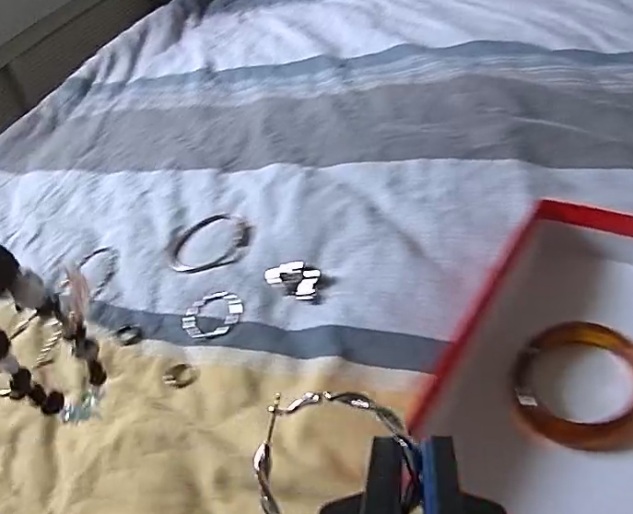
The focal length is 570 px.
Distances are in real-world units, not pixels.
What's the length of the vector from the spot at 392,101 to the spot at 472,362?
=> approx. 34.2 centimetres
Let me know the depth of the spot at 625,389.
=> approx. 25.8 centimetres
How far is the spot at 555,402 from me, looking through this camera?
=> approx. 26.5 centimetres
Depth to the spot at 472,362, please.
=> approx. 28.3 centimetres
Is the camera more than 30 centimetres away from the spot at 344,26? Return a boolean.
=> true
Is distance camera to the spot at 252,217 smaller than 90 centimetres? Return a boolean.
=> true
